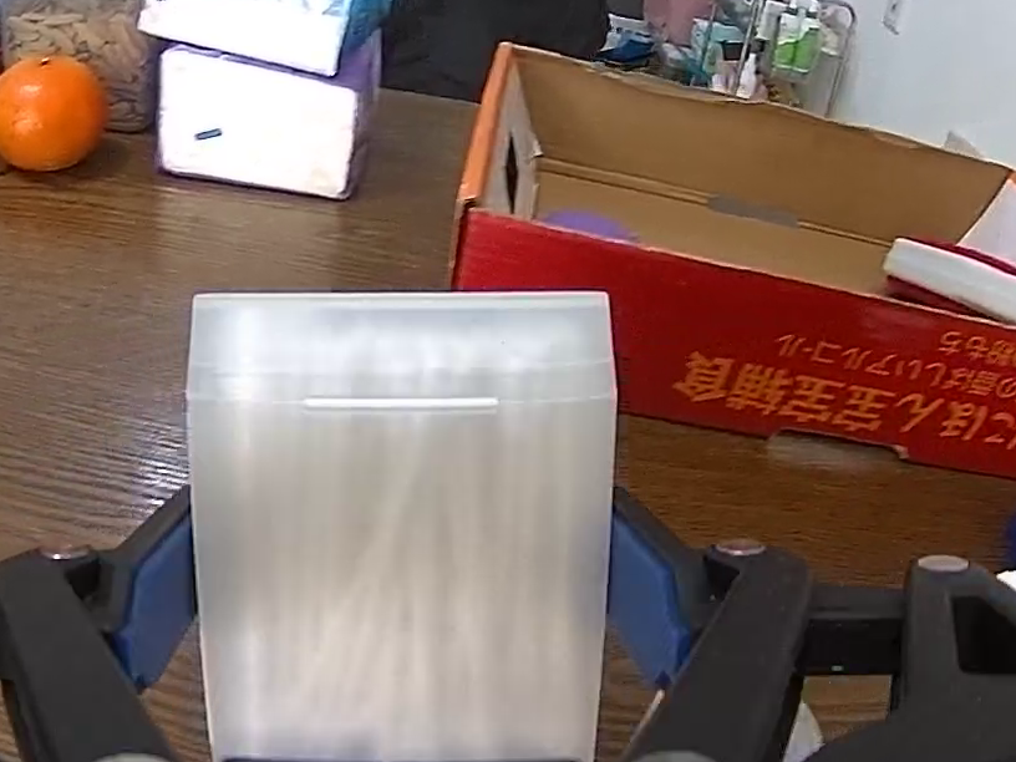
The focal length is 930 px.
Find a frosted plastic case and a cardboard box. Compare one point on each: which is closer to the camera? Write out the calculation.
Frosted plastic case: pixel (400, 462), depth ≈ 11.5 cm
Cardboard box: pixel (732, 227), depth ≈ 49.4 cm
Comparison: 11.5 < 49.4
Closer to the camera: frosted plastic case
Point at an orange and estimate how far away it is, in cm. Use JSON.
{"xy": [47, 102], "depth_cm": 41.8}
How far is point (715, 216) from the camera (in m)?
0.50
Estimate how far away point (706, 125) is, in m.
0.49
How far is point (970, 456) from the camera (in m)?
0.32
